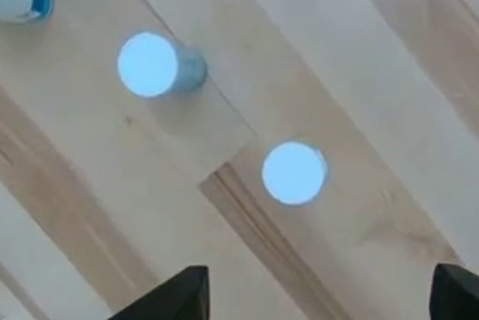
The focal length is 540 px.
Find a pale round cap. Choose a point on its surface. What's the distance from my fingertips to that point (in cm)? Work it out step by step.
Where the fingertips would meet: at (328, 292), depth ≈ 10.9 cm
Pale round cap: at (294, 166), depth ≈ 22.7 cm
Forward = object depth − fingertip depth = 22.7 − 10.9 = 11.8 cm
Right of the fingertips ≈ -0.3 cm
Down from the fingertips ≈ -3.3 cm
Distance = √(forward² + right² + down²) = √(11.8² + (-0.3)² + (-3.3)²) = 12.3 cm
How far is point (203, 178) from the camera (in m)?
0.296
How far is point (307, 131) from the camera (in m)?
0.284
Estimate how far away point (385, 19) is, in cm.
26.9
